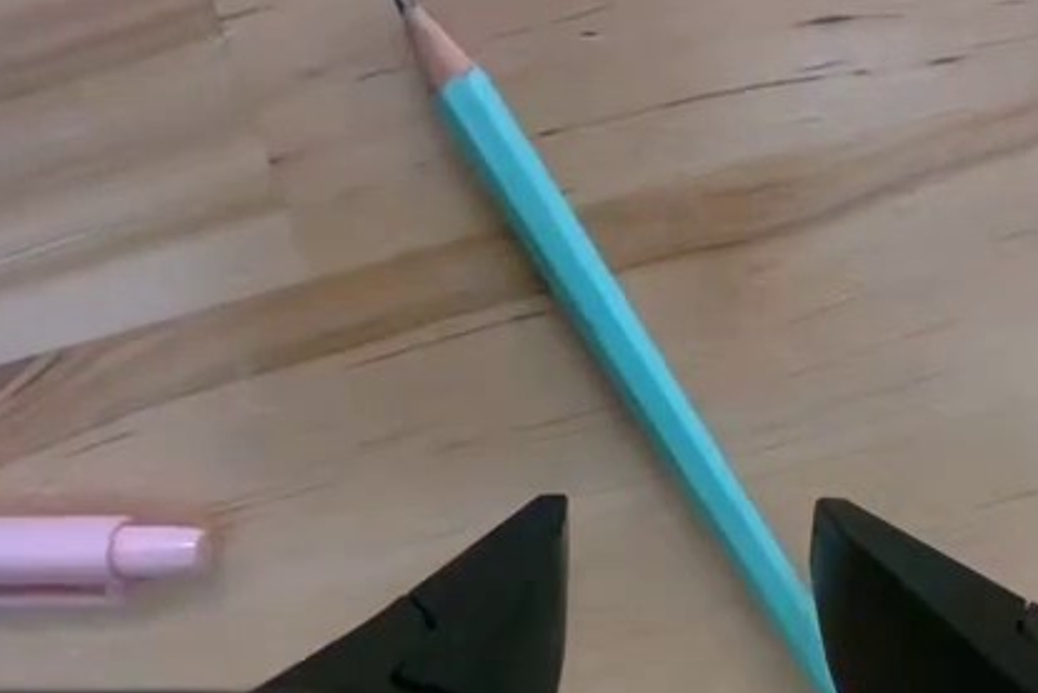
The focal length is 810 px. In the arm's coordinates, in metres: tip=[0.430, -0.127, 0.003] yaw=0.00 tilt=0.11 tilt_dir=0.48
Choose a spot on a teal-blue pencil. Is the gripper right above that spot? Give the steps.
Teal-blue pencil: pixel (579, 268)
Where the gripper would land: (695, 510)
Error right in the image ≈ -0.016 m
Error up in the image ≈ 0.035 m
Image right, in the arm's axes = (cos(yaw), sin(yaw)) = (cos(0.00), sin(0.00)) = (1.000, 0.000)
Image up, in the arm's axes = (-sin(yaw), cos(yaw)) = (0.000, 1.000)
Move = error right × image right + error up × image up = -0.016 × (1.000, 0.000) + 0.035 × (0.000, 1.000) = (-0.016, 0.035) m
New position = tip + move = (0.430, -0.127) + (-0.016, 0.035) = (0.414, -0.092) m
Length of the move = √((-0.016)² + 0.035²) = 0.038 m
Lined up (within 0.02 m)? 0.038 ≥ 0.02, so no
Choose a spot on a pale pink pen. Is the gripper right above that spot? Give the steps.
Pale pink pen: pixel (1, 554)
Where the gripper would land: (695, 510)
Error right in the image ≈ -0.095 m
Error up in the image ≈ -0.002 m
Image right, in the arm's axes = (cos(yaw), sin(yaw)) = (cos(0.00), sin(0.00)) = (1.000, 0.000)
Image up, in the arm's axes = (-sin(yaw), cos(yaw)) = (0.000, 1.000)
Move = error right × image right + error up × image up = -0.095 × (1.000, 0.000) + (-0.002) × (0.000, 1.000) = (-0.095, -0.002) m
New position = tip + move = (0.430, -0.127) + (-0.095, -0.002) = (0.335, -0.129) m
Length of the move = √((-0.095)² + (-0.002)²) = 0.095 m
Lined up (within 0.02 m)? 0.095 ≥ 0.02, so no
